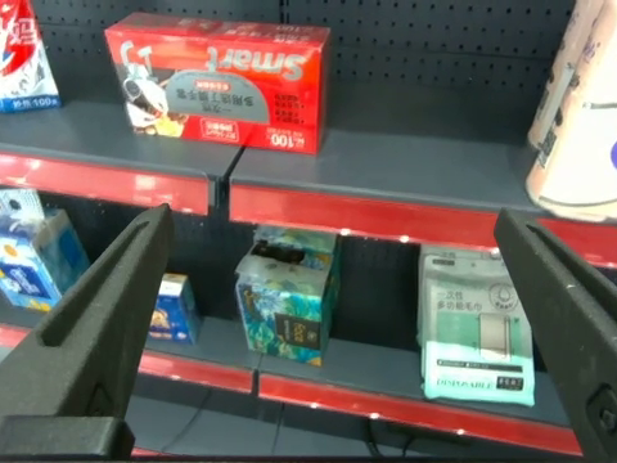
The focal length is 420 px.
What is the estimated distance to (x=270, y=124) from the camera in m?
0.48

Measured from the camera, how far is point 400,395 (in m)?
0.68

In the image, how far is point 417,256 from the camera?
2.661ft

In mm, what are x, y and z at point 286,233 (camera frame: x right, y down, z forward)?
(-36, 4, 675)

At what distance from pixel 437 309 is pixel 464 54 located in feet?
1.27

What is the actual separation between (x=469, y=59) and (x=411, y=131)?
0.16m

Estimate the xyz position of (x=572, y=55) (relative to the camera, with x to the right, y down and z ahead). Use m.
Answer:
(0.256, -0.170, 0.414)

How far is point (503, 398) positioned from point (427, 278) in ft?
0.71

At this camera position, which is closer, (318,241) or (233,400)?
(318,241)

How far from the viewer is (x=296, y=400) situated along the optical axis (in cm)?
68.1

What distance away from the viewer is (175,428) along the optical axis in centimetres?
93.8

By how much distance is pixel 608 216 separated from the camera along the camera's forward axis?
40.2 cm

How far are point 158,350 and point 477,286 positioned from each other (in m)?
0.54

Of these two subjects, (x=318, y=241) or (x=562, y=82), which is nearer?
(x=562, y=82)

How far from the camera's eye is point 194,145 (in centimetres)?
49.8

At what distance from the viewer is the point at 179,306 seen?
0.66 meters

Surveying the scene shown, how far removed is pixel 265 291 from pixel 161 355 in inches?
9.33

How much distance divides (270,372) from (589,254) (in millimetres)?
488

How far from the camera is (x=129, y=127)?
0.52 m

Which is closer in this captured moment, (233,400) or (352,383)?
(352,383)

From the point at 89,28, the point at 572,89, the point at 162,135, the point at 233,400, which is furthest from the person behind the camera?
the point at 233,400

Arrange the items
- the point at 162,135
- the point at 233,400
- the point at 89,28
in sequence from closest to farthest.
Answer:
the point at 162,135
the point at 89,28
the point at 233,400

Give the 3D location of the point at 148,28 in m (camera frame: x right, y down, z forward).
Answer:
(-0.171, -0.215, 0.452)
